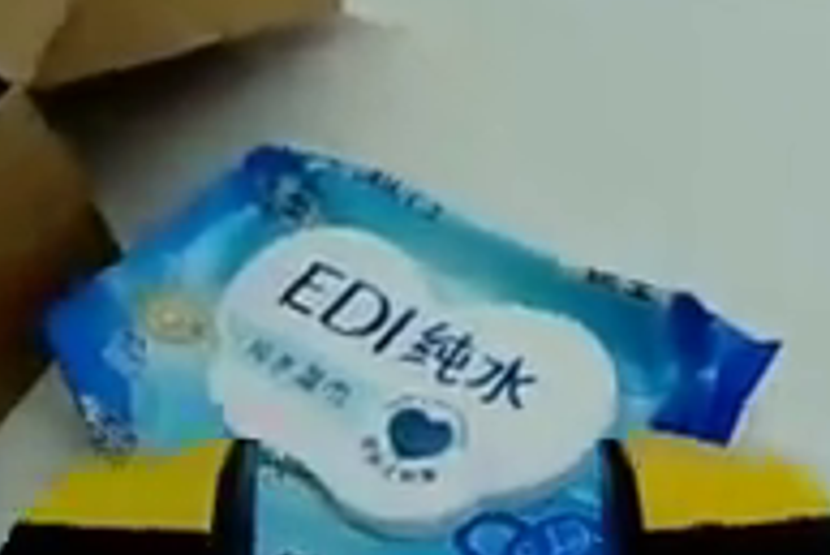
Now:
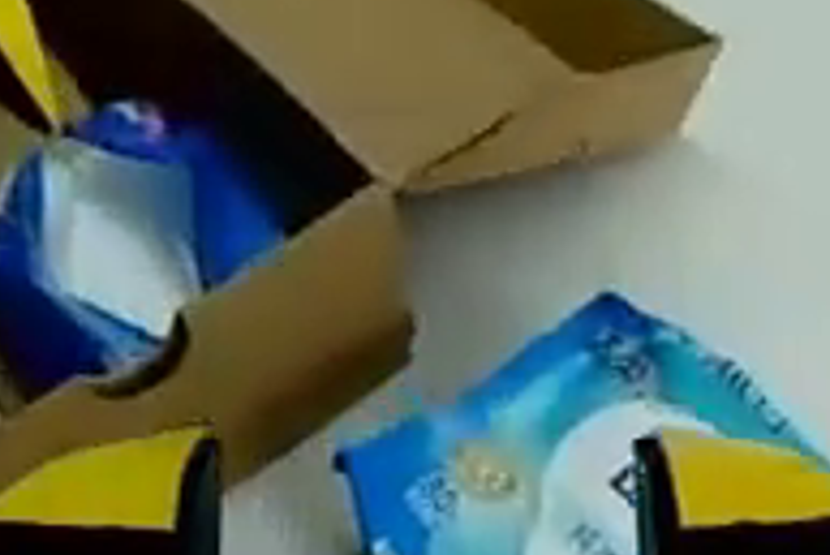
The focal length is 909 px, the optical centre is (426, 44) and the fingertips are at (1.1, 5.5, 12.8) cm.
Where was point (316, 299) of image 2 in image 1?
out of view
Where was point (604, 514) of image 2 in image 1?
[277, 329]
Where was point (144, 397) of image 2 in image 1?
out of view
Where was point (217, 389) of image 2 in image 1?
out of view
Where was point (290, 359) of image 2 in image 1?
out of view
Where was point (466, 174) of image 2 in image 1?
[83, 67]
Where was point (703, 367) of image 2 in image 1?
[355, 184]
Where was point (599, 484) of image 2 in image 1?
[268, 304]
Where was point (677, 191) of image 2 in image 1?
[350, 59]
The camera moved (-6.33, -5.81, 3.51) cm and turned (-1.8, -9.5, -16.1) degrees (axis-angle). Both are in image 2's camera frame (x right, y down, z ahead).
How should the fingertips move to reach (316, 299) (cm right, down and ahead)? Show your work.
In image 1: out of view, so can't triangulate
Depth ≈ 22.5 cm
Right of the camera ≈ -2.8 cm
Down from the camera ≈ 6.5 cm
From the fingertips = (right, down, depth) − fingertips = (-2.8, 6.5, 22.5) − (1.1, 5.5, 12.8) = (-3.9, 1.0, 9.7) cm
Between the fingers? no
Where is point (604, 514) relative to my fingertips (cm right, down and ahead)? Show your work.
In image 1: (277, 329)
Lens distortion: too large to triangulate
Depth ≈ 20.1 cm
Right of the camera ≈ 4.4 cm
Down from the camera ≈ 11.7 cm
From the fingertips = (right, down, depth) − fingertips = (4.4, 11.7, 20.1) − (1.1, 5.5, 12.8) = (3.3, 6.2, 7.3) cm
Between the fingers? no
